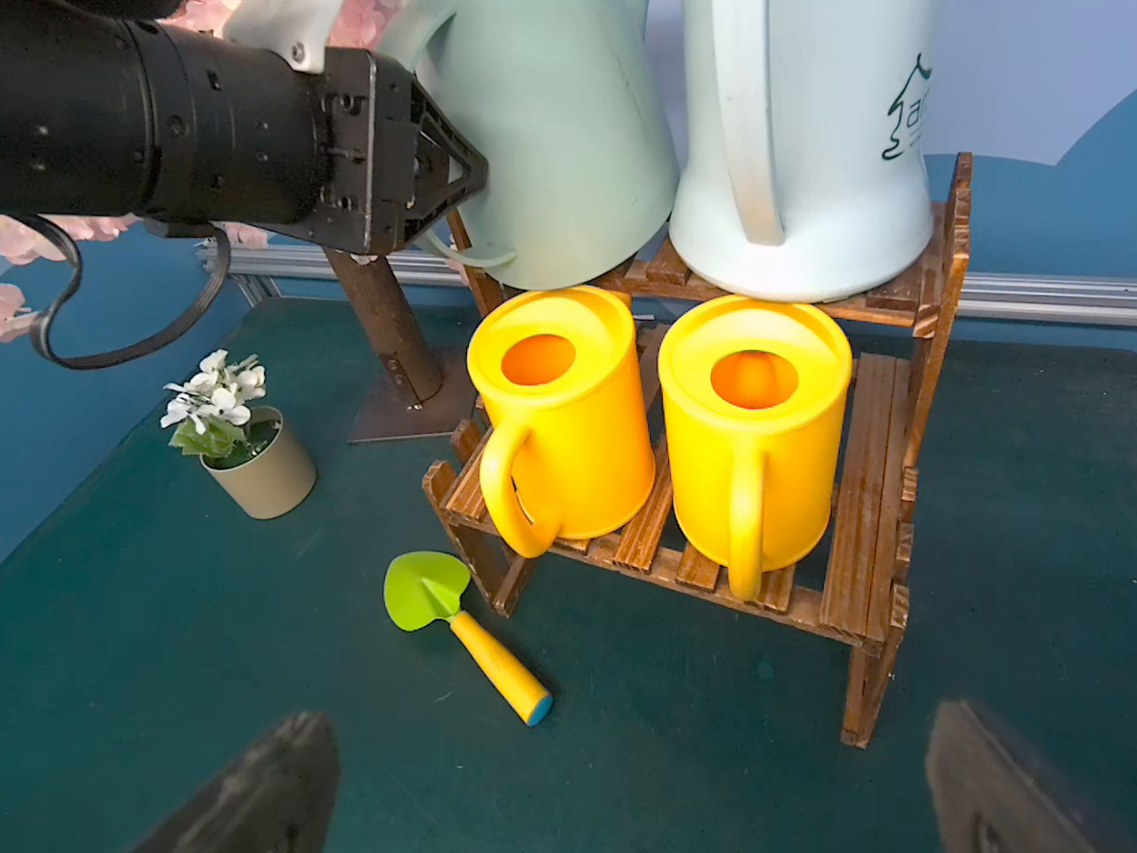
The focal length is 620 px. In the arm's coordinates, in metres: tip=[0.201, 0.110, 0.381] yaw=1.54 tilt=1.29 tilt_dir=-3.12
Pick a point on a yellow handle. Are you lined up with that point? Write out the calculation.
Yellow handle: pixel (520, 687)
Where the gripper would land if it went straight down: below the image
Gap right in the image ≈ -0.120 m
Gap up in the image ≈ 0.173 m
Image right, in the arm's axes = (cos(yaw), sin(yaw)) = (cos(1.54), sin(1.54)) = (0.031, 1.000)
Image up, in the arm's axes = (-sin(yaw), cos(yaw)) = (-1.000, 0.031)
Move = gap right · image right + gap up · image up = -0.120 · (0.031, 1.000) + 0.173 · (-1.000, 0.031) = (-0.177, -0.115) m
Target = tip + move = (0.201, 0.110) + (-0.177, -0.115) = (0.024, -0.005) m
Length of the move = √((-0.177)² + (-0.115)²) = 0.211 m
Lined up (within 0.02 m)? 0.211 ≥ 0.02, so no
